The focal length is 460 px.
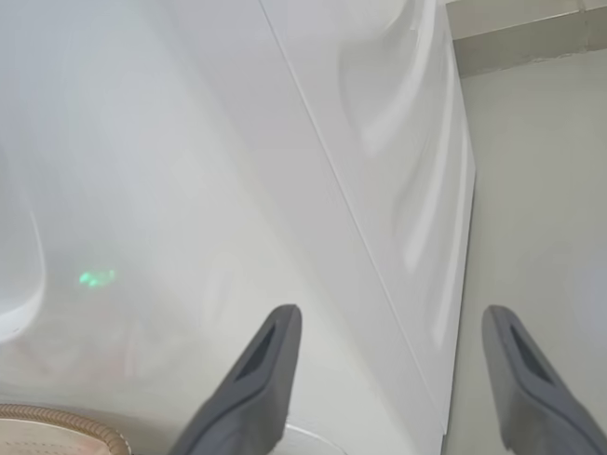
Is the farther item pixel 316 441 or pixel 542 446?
pixel 316 441

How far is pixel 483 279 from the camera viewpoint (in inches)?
18.33

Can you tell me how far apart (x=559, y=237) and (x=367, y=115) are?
34.2 centimetres

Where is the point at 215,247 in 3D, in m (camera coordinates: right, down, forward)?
(-0.032, 0.008, 0.175)

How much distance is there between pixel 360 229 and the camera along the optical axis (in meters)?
0.221

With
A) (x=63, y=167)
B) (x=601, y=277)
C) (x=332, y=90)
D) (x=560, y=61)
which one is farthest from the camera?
(x=560, y=61)

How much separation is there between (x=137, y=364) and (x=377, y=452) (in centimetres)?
15.4

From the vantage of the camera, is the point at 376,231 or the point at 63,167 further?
the point at 376,231

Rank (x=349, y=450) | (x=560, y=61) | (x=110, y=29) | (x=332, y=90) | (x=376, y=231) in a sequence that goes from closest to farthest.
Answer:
1. (x=110, y=29)
2. (x=332, y=90)
3. (x=376, y=231)
4. (x=349, y=450)
5. (x=560, y=61)

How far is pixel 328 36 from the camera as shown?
0.202m

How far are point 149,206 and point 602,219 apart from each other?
476mm

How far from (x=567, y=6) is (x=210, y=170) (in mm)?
799

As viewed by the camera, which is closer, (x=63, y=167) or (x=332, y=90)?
(x=63, y=167)

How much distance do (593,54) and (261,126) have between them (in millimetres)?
788

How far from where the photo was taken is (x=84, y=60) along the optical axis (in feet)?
0.440

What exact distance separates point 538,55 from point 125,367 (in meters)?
0.771

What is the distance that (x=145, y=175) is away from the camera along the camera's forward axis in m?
0.159

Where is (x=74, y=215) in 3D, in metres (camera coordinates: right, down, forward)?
(-0.087, -0.004, 0.188)

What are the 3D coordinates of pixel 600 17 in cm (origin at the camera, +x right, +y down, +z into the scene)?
(47.2, -34.0, 67.3)

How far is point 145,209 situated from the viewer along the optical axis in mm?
172

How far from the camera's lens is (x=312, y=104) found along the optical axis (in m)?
0.185

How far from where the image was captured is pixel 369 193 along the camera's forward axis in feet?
0.765

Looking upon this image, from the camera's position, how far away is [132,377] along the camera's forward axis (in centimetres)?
29.5
